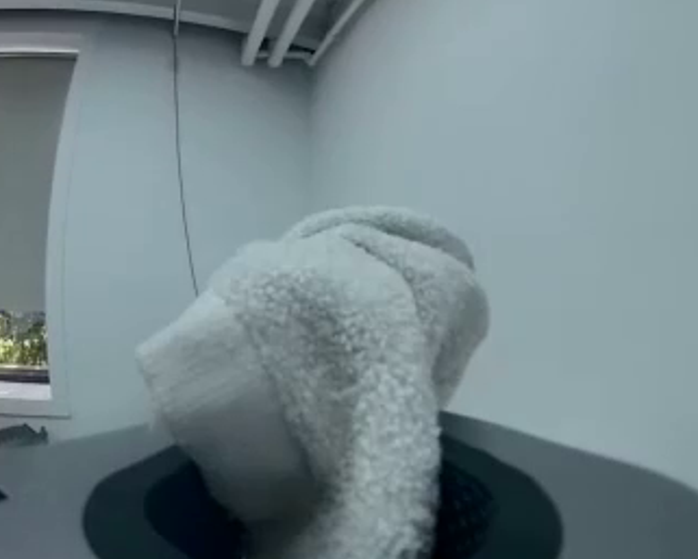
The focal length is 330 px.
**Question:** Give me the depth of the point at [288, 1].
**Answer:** Looking through the camera, the point at [288, 1] is about 63.3 inches away.

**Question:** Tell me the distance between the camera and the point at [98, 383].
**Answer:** The estimated depth of the point at [98, 383] from the camera is 58.7 inches.

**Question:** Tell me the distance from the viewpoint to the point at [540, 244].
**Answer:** The point at [540, 244] has a depth from the camera of 30.9 inches.

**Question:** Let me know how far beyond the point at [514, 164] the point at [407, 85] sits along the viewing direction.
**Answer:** Relative to the camera, the point at [407, 85] is deeper than the point at [514, 164] by 13.5 inches.

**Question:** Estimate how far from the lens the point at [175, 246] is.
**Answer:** The distance between the camera and the point at [175, 246] comes out to 66.3 inches.

